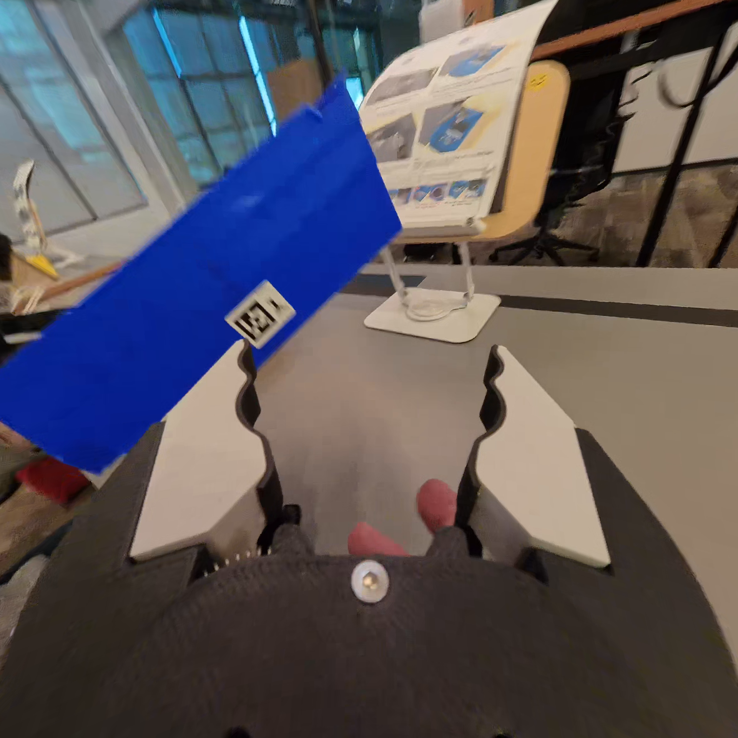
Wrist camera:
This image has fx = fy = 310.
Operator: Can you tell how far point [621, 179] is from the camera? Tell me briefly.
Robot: It's about 3.36 m away.
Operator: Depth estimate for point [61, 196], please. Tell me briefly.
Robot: Somewhere near 3.76 m.
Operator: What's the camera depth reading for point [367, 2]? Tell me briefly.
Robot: Around 4.32 m.
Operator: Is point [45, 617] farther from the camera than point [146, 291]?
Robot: No
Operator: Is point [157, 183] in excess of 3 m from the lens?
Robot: Yes
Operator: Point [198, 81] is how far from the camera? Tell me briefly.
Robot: Its depth is about 4.56 m.
